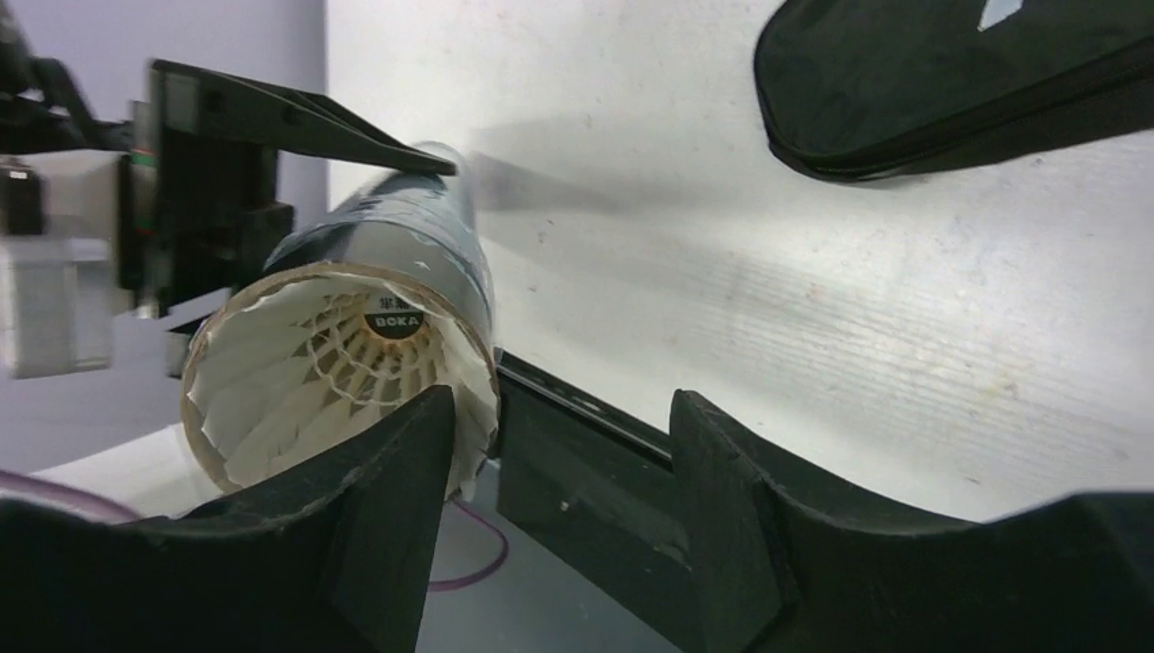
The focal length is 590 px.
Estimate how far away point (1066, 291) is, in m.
0.249
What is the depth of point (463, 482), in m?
0.147
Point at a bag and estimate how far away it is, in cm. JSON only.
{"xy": [911, 87], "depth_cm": 26.6}
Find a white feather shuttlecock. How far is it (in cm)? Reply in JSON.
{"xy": [298, 374], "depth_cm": 15.4}
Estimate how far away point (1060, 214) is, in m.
0.247
